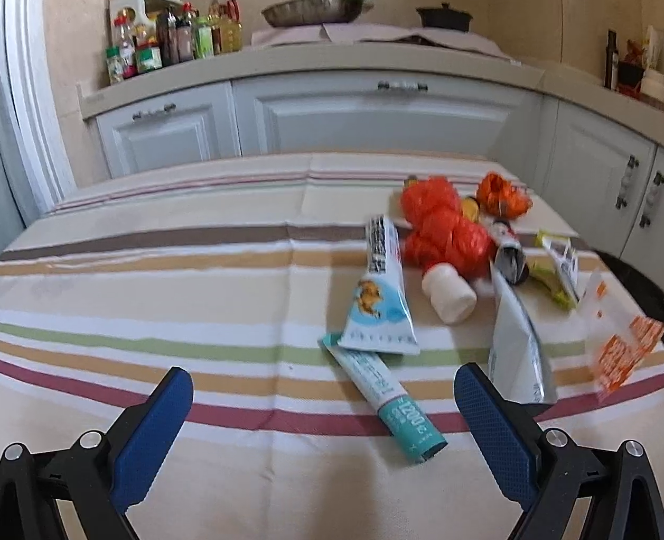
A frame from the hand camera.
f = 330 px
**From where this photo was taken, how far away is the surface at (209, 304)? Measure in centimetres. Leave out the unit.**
20.9

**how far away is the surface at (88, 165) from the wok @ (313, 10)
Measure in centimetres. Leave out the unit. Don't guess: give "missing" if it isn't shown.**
73.5

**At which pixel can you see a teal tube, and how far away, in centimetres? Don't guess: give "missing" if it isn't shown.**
(387, 396), 13.9 cm

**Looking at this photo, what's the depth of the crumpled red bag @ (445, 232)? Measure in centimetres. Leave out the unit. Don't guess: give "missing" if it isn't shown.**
20.8

